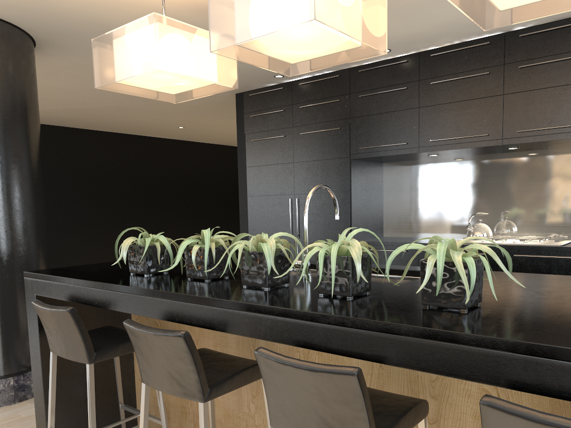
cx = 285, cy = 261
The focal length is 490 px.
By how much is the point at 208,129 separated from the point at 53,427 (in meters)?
6.59

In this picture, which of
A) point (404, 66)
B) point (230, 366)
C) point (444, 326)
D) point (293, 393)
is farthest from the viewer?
point (404, 66)

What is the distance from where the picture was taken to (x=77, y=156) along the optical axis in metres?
7.92

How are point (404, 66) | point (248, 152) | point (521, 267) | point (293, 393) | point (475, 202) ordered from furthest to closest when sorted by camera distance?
1. point (248, 152)
2. point (475, 202)
3. point (404, 66)
4. point (521, 267)
5. point (293, 393)

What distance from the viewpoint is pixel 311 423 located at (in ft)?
4.76

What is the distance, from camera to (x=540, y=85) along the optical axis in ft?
12.4

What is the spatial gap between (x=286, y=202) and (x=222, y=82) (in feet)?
9.42

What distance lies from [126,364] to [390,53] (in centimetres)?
344

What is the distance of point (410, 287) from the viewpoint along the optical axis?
6.22ft

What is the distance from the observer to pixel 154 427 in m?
3.08

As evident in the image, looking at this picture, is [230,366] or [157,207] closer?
[230,366]

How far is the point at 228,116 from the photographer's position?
284 inches

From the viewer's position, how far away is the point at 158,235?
251 cm

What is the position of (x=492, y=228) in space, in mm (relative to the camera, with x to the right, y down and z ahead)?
(2007, -320, 4781)

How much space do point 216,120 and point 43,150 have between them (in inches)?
105

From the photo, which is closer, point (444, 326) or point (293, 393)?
point (444, 326)

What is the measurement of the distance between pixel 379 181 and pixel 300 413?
425cm

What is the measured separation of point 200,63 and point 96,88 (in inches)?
23.6

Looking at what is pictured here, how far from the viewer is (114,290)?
7.11 feet

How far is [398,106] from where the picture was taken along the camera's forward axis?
4.53m

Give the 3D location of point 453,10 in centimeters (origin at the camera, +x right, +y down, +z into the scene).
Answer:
(118, -176, 346)

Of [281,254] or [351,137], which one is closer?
[281,254]

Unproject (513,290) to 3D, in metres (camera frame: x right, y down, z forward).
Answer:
(0.82, 0.10, 1.78)
